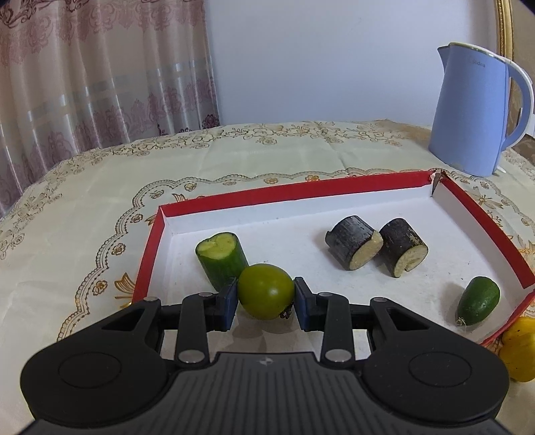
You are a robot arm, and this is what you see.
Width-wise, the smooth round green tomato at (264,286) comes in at 3.2 cm.
